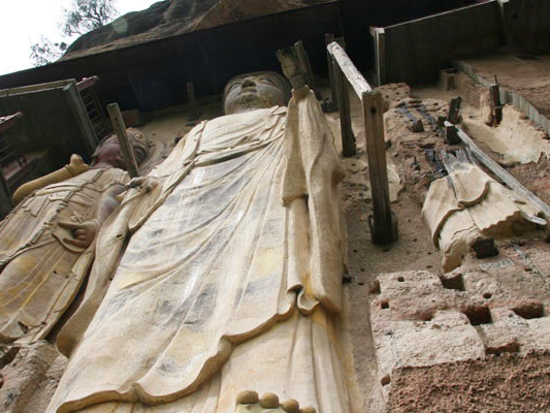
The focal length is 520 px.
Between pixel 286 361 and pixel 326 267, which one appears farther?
pixel 326 267

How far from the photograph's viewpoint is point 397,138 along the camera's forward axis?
5.78 metres

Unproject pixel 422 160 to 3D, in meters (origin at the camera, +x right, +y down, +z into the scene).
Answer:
(1.46, -0.45, 5.14)

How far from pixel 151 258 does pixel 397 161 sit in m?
3.04

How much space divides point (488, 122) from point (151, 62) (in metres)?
6.06

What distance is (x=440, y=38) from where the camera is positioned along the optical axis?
802 cm

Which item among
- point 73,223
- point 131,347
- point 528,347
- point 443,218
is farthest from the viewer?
point 73,223

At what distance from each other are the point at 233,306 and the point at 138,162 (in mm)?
5213

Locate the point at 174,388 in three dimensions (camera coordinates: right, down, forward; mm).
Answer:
(-469, 853, 2430)

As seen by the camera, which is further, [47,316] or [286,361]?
[47,316]

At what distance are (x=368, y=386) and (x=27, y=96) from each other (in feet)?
25.0

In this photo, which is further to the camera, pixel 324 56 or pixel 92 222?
pixel 324 56

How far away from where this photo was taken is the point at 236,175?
442 cm

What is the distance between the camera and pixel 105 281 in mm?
3728

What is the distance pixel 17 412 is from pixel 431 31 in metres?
7.36

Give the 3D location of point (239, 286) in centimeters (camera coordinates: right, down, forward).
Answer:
(-20, 46, 300)

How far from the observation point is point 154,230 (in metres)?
3.90

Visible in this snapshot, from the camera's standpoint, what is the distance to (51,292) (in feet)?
14.3

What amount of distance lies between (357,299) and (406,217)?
146cm

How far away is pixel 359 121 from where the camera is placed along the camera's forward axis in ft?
24.0

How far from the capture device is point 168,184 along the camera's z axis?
4.65 m

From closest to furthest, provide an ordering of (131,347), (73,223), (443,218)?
(131,347) < (443,218) < (73,223)

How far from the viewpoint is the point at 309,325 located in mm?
2714
